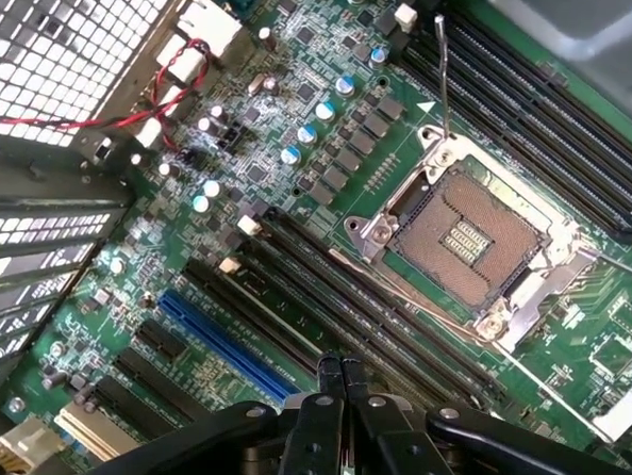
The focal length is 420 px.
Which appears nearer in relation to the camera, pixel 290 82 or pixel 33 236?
pixel 33 236

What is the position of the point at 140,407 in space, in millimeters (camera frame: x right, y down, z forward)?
(-93, 90, 218)

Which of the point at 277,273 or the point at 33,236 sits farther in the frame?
the point at 277,273

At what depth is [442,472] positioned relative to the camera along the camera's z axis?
0.244 ft

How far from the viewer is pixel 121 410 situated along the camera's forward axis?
0.213m

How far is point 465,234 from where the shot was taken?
204mm

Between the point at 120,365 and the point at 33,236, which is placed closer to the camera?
the point at 33,236

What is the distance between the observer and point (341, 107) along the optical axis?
0.203m

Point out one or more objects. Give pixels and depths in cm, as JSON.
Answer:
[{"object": "CPU socket", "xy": [469, 232], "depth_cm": 20.3}]

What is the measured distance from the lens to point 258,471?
0.096 m

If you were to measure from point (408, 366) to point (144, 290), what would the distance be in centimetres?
14.1

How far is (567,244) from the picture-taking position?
196 millimetres

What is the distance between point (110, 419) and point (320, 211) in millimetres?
159

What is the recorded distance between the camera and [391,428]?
0.094 meters

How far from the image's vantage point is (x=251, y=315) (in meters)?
0.204

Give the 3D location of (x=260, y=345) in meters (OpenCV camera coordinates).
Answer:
(-0.029, 0.056, 0.215)

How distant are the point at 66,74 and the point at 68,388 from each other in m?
0.166

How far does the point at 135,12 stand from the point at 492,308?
199 mm
